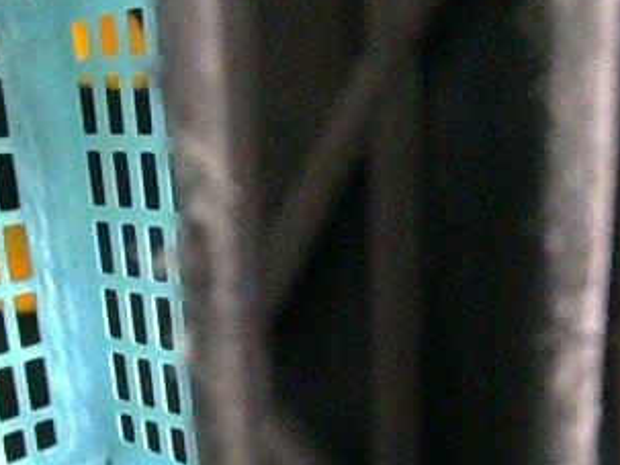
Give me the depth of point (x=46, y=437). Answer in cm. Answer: Approximately 34.7 cm
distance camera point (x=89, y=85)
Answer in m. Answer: Approximately 0.323 m
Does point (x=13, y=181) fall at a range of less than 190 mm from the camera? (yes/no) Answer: No
